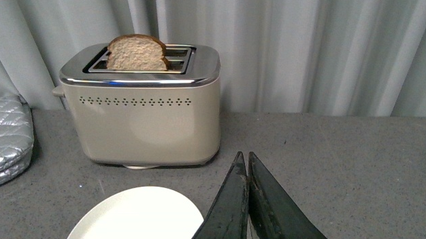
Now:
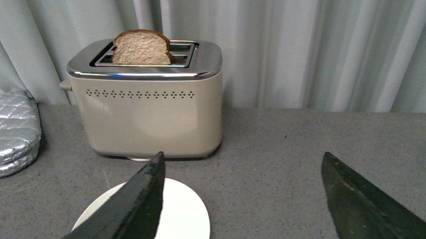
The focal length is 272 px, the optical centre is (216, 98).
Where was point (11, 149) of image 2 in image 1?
[2, 158]
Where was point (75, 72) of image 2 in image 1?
[68, 79]
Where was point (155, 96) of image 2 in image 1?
[151, 104]
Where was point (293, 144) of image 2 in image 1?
[293, 150]
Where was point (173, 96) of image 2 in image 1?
[170, 103]
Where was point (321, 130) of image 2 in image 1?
[321, 135]
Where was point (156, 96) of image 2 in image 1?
[151, 104]
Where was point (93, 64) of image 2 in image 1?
[86, 71]
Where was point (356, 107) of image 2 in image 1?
[357, 111]
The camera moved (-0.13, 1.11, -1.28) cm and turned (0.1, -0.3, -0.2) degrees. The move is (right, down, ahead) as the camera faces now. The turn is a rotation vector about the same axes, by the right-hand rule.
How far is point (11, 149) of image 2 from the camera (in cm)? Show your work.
Match in image 1: (2, 158)
Lens distortion: small
With the camera's turn undone = (2, 158) rotated by (-0.1, 0.3, 0.2) degrees = (4, 158)
Disparity in y = 158 - 149 = 9 px, too small to triangulate
Depth by eye ~ 45.9 cm
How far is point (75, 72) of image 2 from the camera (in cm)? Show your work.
Match in image 1: (68, 79)
Lens distortion: small
With the camera's turn undone = (68, 79) rotated by (-0.1, 0.3, 0.2) degrees = (70, 79)
Disparity in y = 79 - 72 = 7 px, too small to triangulate
Depth by eye ~ 40.8 cm
